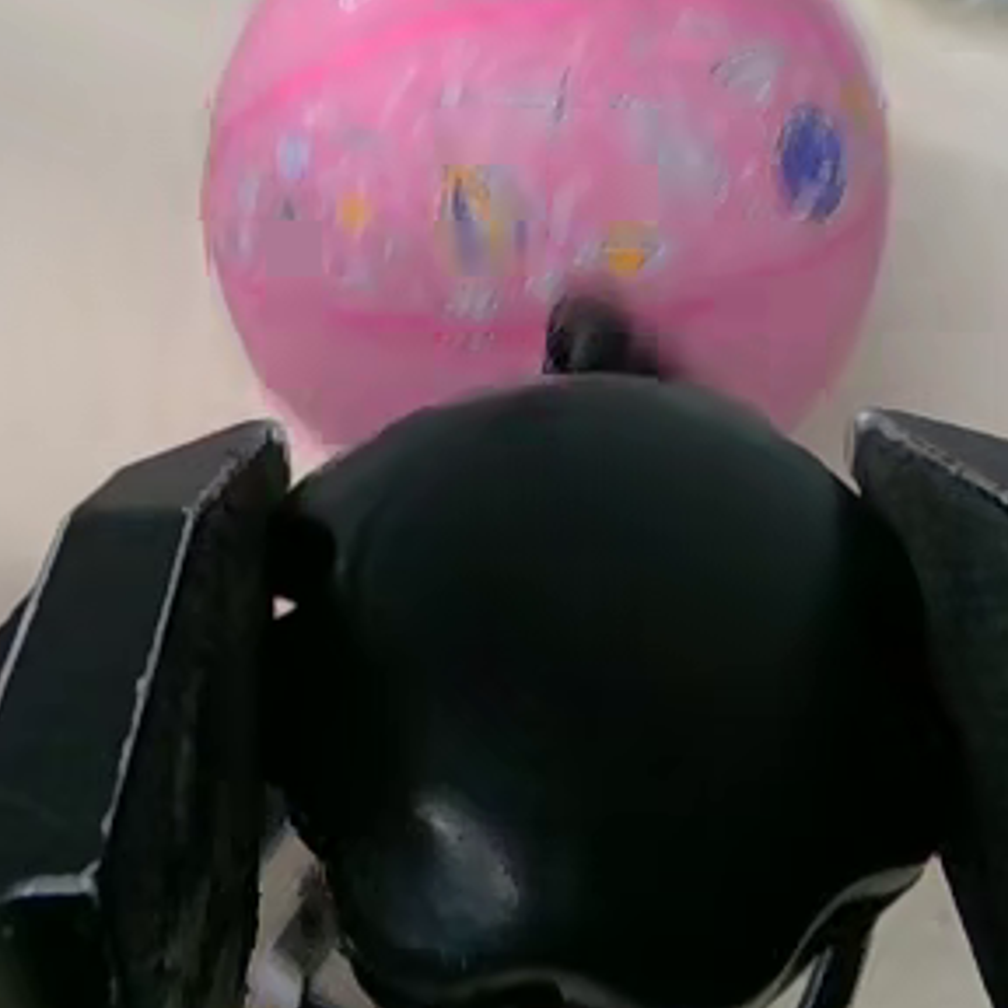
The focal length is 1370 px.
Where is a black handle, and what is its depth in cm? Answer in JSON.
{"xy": [589, 701], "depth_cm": 7.6}
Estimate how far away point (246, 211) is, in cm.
33.3
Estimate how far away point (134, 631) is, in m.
0.067
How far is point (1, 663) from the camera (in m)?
0.067
